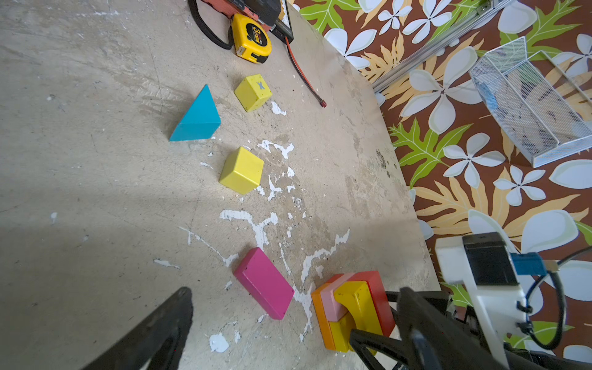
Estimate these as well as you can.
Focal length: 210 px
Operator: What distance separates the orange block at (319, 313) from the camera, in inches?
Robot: Its depth is about 9.4 in.
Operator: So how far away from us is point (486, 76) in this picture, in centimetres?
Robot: About 53.9 cm from the camera.
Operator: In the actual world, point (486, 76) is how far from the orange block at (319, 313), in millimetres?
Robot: 686 mm
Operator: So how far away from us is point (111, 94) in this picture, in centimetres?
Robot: The depth is 16.8 cm.
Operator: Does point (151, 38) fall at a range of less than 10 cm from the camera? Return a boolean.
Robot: false
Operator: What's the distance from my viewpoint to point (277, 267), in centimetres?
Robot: 22.8 cm from the camera.
